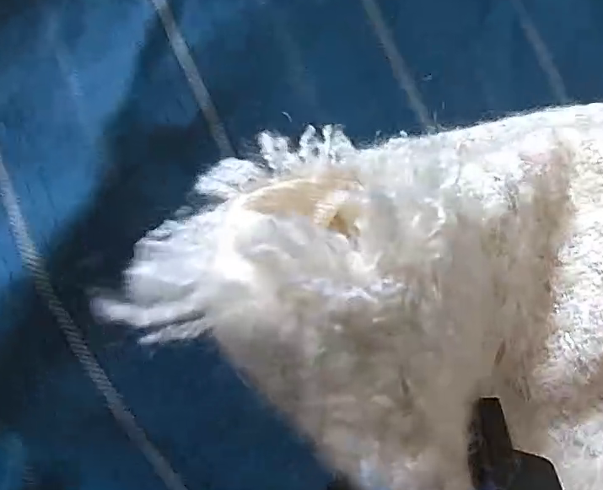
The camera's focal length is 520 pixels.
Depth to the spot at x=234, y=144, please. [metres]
Roughly 0.163 m
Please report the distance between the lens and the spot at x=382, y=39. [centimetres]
Roughly 17.9 cm
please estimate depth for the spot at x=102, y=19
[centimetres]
Roughly 15.6 cm
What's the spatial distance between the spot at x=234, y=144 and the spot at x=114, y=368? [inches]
Roughly 3.1 in
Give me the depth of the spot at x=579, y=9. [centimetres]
Roughly 19.3 cm
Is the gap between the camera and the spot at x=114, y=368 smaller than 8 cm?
Nope
